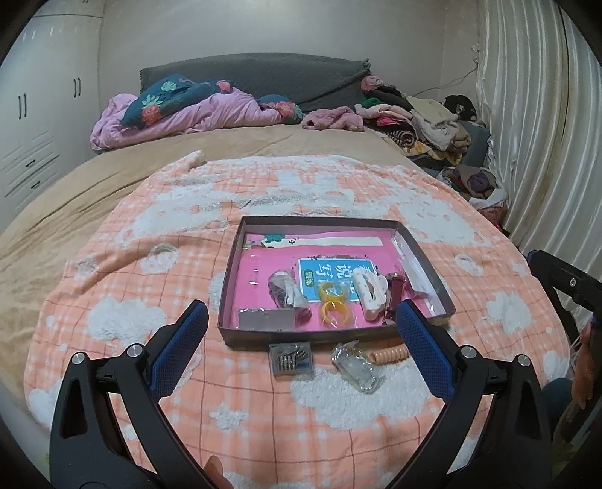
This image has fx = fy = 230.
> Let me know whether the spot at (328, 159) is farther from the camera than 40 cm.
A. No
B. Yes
B. Yes
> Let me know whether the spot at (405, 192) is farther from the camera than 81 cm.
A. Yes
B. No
B. No
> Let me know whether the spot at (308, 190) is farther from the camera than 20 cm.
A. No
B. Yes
B. Yes
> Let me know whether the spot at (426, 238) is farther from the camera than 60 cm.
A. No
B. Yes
A. No
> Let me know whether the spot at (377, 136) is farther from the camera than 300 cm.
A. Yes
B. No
B. No
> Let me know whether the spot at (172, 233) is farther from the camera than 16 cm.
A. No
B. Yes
B. Yes
